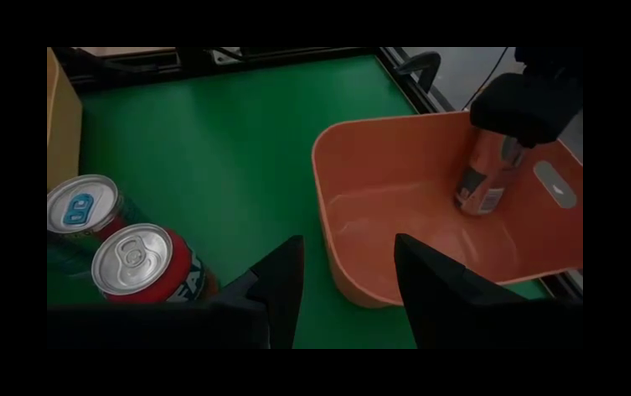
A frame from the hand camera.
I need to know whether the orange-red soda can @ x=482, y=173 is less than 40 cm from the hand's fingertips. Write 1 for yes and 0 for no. 1
